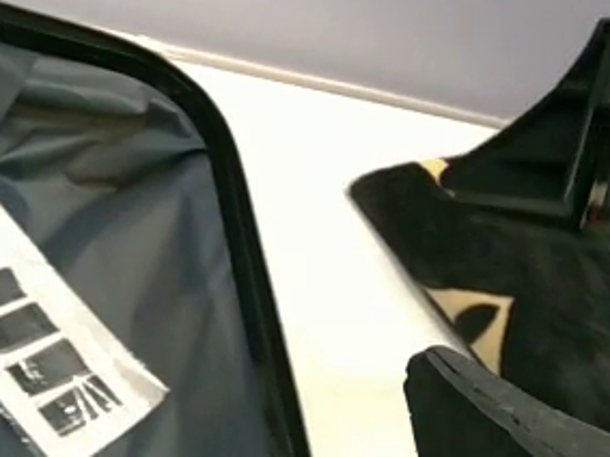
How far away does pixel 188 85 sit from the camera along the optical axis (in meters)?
0.57

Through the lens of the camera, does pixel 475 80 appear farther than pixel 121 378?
Yes

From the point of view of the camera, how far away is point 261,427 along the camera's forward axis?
42.8 cm

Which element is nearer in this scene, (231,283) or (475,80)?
(231,283)

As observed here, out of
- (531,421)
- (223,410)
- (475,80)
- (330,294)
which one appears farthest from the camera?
(475,80)

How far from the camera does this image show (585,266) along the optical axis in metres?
0.85

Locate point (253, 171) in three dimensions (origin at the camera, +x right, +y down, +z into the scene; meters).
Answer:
(-0.048, -0.050, 0.755)

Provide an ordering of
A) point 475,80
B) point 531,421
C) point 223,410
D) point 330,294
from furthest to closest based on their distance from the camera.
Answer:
point 475,80 → point 330,294 → point 223,410 → point 531,421

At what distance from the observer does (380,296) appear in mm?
725

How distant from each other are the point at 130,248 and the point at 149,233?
16 millimetres

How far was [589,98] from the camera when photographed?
42.1 cm

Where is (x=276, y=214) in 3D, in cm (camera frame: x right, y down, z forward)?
(-2.6, -1.1, 72.9)

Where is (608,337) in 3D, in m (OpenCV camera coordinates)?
(0.271, 0.099, 0.786)

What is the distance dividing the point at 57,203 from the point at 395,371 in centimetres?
28.9

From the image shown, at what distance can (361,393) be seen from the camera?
0.63 metres

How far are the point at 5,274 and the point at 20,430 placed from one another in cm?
10.7

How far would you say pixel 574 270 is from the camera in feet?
2.74

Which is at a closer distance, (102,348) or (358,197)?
(102,348)

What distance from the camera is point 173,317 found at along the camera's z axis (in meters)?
0.50

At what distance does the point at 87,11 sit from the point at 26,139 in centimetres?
26.4

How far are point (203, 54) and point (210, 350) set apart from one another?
456 mm

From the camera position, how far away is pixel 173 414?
473 mm

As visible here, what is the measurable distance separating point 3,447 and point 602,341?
54.6 centimetres
